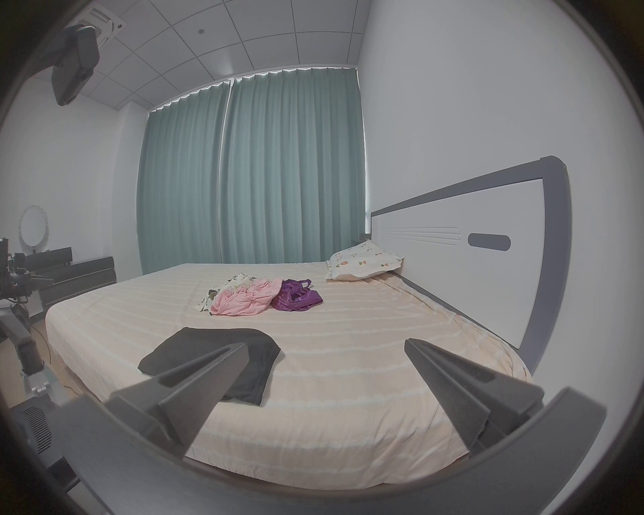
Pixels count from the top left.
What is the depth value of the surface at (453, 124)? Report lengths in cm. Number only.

43.2

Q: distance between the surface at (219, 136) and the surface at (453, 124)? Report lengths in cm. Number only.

238.3

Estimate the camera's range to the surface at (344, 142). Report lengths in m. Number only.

1.752

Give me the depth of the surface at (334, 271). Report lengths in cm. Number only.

101.2

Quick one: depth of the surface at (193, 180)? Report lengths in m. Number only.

1.782

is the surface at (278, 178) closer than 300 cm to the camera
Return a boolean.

true

